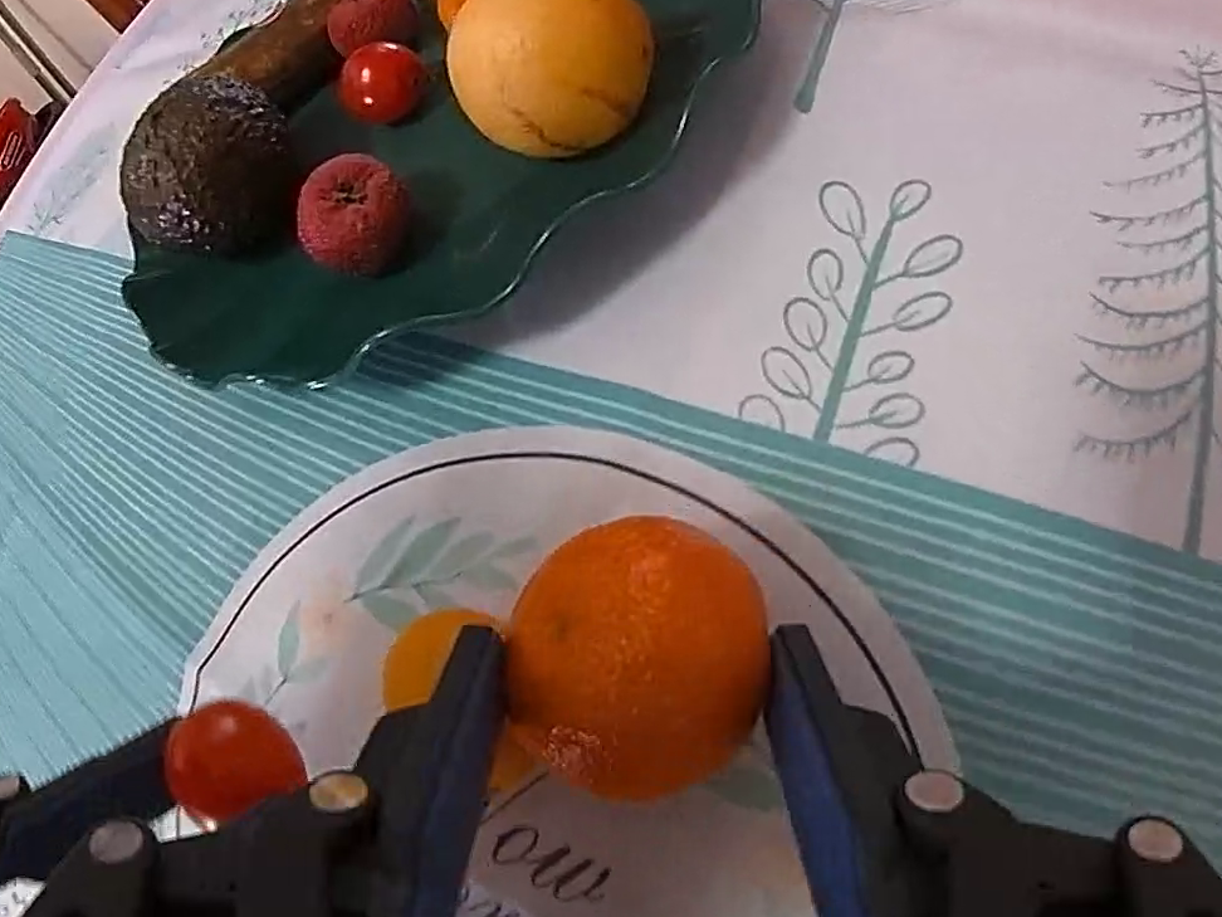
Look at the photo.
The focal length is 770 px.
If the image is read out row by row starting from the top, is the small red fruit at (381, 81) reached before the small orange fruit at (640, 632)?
Yes.
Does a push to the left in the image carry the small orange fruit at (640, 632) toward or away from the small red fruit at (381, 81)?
Toward.
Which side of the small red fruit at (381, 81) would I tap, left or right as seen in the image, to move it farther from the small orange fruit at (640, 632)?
Right.
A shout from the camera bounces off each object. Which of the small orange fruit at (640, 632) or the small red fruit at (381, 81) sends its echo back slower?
The small red fruit.
